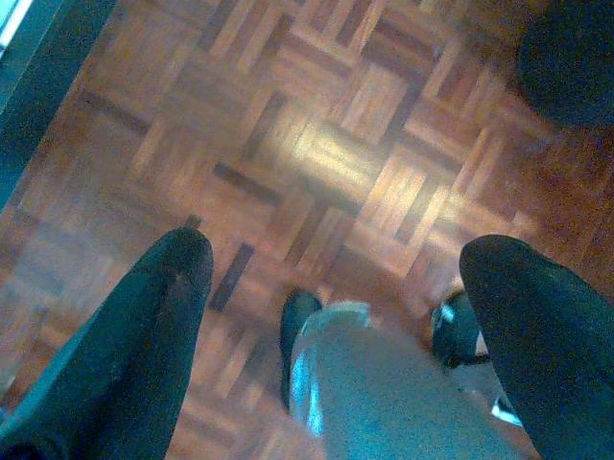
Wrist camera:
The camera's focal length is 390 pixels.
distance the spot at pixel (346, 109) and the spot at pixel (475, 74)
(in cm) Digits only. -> 22.4
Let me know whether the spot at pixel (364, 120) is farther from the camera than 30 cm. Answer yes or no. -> Yes
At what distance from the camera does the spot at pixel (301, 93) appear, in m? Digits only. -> 0.633
